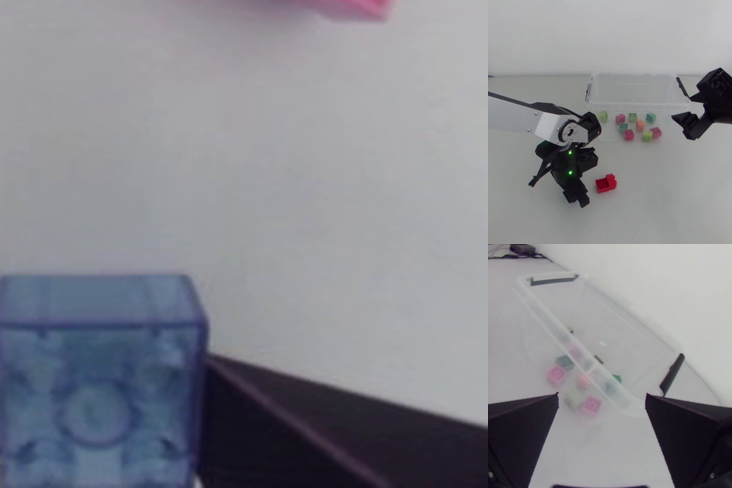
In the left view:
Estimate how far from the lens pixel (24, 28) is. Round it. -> It's roughly 9 centimeters from the lens.
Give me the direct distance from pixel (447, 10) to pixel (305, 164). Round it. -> 4 centimeters
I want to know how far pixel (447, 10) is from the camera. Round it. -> Roughly 11 centimeters from the viewpoint.
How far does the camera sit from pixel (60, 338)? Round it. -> It's roughly 9 centimeters from the lens.
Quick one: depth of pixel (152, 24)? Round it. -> 10 centimeters.
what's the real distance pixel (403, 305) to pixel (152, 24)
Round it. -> roughly 7 centimeters
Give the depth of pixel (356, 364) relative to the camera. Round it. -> Somewhere near 13 centimeters.
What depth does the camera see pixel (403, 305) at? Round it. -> I'd say 12 centimeters.
